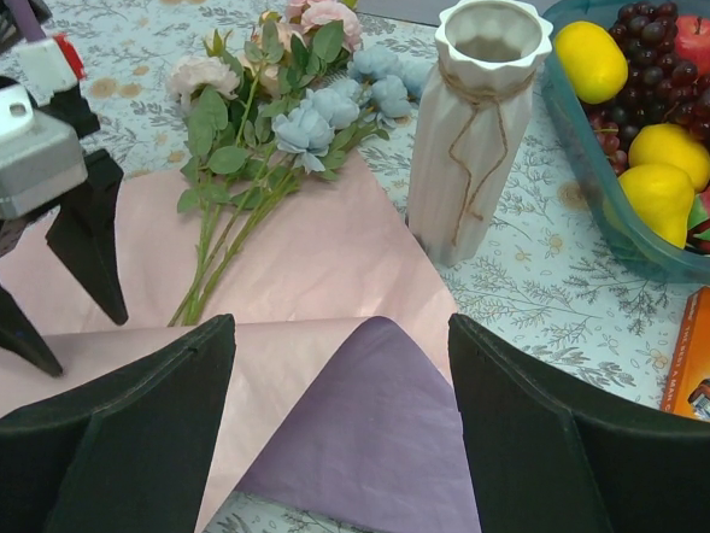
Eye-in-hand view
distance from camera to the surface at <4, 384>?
11.8 inches
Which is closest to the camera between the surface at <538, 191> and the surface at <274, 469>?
the surface at <274, 469>
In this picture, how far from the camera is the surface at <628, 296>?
18.2 inches
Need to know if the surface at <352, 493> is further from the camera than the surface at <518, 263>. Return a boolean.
false
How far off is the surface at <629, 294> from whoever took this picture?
18.2 inches
